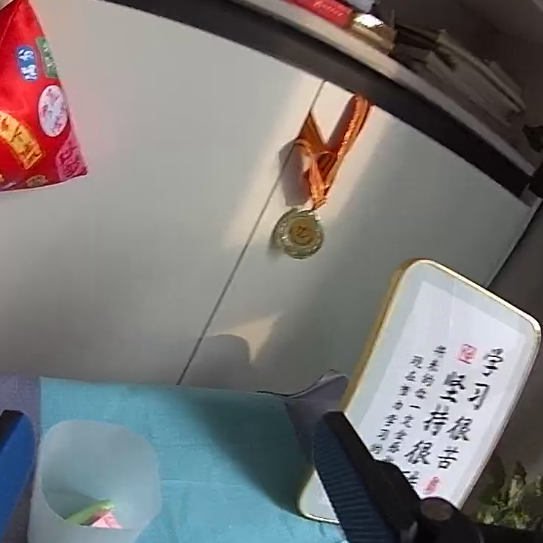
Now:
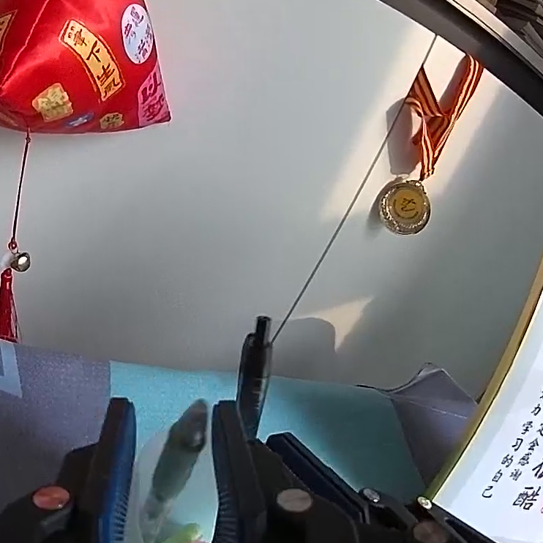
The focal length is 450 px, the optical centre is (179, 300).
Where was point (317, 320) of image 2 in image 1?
[230, 336]
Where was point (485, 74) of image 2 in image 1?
[374, 110]
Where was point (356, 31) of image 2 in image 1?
[247, 86]
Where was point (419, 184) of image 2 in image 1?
[312, 213]
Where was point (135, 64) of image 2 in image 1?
[51, 137]
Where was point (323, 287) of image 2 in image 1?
[232, 307]
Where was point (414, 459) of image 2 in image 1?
[303, 452]
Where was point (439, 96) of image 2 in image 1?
[327, 136]
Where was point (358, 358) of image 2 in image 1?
[273, 368]
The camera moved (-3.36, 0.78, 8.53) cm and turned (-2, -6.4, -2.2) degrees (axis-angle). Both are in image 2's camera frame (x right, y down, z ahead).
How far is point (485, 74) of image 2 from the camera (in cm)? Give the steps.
In image 1: (374, 110)
Lens distortion: too large to triangulate
Depth ~ 36.8 cm
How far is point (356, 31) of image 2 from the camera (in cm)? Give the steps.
In image 1: (247, 86)
Lens distortion: too large to triangulate
Depth ~ 34.8 cm
